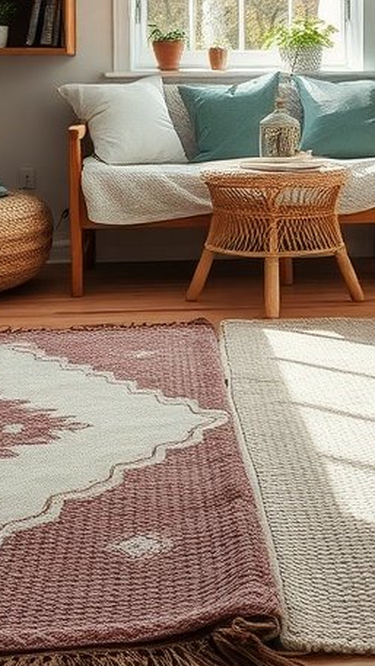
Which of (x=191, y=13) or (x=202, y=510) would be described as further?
(x=191, y=13)

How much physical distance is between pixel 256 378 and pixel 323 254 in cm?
102

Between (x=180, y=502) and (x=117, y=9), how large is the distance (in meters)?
3.35

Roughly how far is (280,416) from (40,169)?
2.71 m

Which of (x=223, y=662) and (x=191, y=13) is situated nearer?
(x=223, y=662)

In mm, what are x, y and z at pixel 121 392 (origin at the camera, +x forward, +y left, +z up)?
(3356, 179, -161)

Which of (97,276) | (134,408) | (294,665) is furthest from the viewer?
(97,276)

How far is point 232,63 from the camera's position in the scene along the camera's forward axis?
18.0 ft

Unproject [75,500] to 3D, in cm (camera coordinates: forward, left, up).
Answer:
(256, 23, -34)

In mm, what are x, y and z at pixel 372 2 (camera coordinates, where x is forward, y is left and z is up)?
(5349, -848, 1511)

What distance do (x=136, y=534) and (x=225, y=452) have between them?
49 cm

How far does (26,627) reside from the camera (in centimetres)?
201

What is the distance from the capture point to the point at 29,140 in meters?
5.45

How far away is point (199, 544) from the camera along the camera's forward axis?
2305 millimetres

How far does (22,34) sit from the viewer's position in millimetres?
5297

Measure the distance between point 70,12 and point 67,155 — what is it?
2.03ft

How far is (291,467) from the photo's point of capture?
8.98 feet

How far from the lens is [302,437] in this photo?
2.95 m

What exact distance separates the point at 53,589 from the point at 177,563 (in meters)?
0.23

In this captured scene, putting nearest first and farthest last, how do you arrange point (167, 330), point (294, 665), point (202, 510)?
point (294, 665)
point (202, 510)
point (167, 330)

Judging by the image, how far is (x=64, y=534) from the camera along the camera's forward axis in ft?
7.82

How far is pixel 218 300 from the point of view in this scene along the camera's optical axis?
4.69 metres
